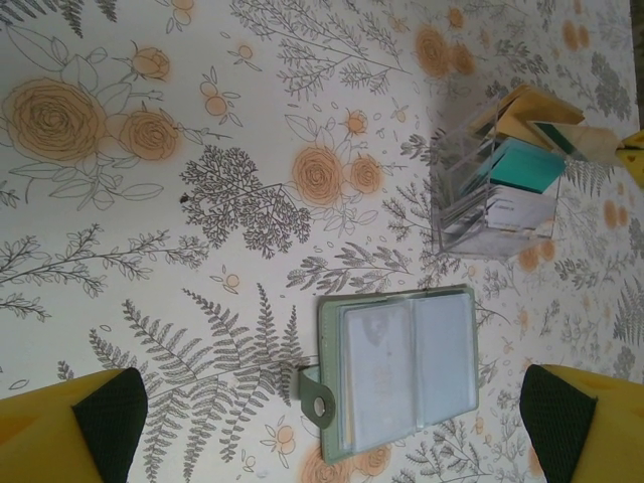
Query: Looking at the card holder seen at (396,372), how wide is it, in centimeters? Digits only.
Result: 10.1
